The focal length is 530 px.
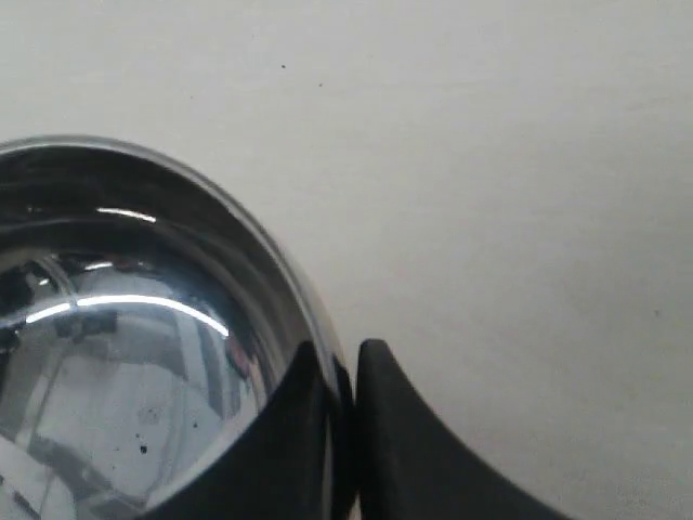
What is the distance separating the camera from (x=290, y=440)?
7.7 centimetres

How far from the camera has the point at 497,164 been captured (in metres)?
0.179

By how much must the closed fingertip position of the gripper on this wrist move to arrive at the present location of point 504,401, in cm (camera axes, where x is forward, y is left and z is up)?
(2.6, -4.4, -1.3)

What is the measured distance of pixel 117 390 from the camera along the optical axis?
5.60 inches

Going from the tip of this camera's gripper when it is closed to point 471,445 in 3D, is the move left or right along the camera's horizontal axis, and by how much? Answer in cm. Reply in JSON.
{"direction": "right", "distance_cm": 3.4}

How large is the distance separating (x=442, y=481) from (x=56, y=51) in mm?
366

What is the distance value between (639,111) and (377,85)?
95 mm

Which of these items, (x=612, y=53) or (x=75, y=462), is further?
(x=612, y=53)

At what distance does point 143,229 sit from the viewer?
0.154 meters

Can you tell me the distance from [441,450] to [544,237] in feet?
0.336

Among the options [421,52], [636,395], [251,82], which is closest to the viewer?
[636,395]

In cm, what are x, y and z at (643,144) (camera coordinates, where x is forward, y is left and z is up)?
(16.3, -9.0, 2.8)

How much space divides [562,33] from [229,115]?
0.142 m

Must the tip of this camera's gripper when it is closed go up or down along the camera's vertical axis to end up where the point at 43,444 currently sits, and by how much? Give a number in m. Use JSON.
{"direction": "down", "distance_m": 0.022}

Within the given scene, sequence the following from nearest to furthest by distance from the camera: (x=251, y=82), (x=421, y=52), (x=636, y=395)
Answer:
(x=636, y=395)
(x=421, y=52)
(x=251, y=82)

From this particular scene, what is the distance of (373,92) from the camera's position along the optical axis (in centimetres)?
21.6

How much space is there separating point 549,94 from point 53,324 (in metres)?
0.170

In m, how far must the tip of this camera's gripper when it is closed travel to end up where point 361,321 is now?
0.053

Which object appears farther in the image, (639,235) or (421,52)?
(421,52)

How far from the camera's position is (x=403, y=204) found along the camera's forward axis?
18.6 cm

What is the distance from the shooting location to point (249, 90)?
0.247m

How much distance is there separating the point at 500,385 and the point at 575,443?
0.074 ft

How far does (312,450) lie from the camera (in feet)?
0.245

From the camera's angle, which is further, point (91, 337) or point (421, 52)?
point (421, 52)

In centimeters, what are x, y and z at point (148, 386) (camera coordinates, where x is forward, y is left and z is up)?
(14.2, 5.2, -3.9)

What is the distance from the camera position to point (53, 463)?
138 millimetres

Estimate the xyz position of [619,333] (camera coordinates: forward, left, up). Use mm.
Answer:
(143, -73, -25)
